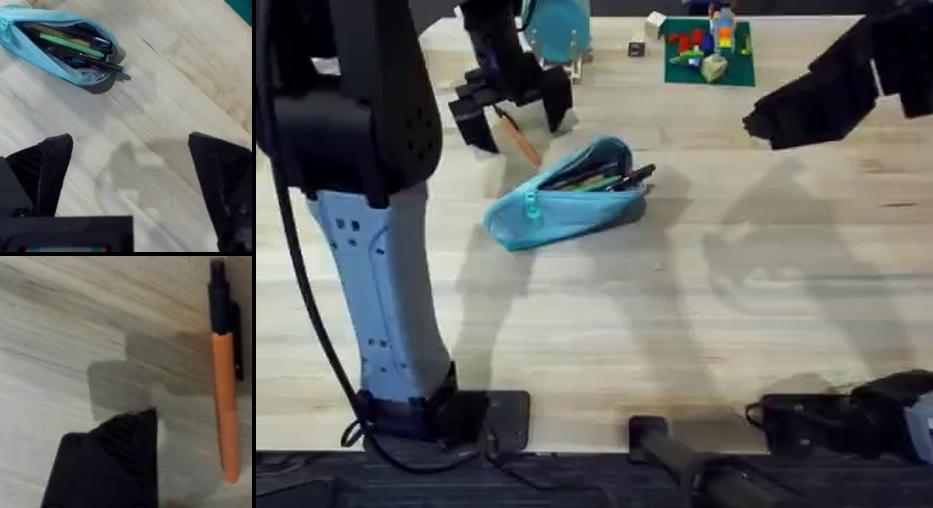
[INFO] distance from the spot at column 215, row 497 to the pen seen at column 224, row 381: 10.8cm
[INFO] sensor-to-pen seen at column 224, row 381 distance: 17.7cm
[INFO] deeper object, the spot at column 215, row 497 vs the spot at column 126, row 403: The spot at column 215, row 497
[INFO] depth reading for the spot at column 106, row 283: 16.4cm
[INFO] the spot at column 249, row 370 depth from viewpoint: 18.3cm
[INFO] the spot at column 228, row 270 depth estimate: 15.5cm
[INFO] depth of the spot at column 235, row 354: 17.4cm
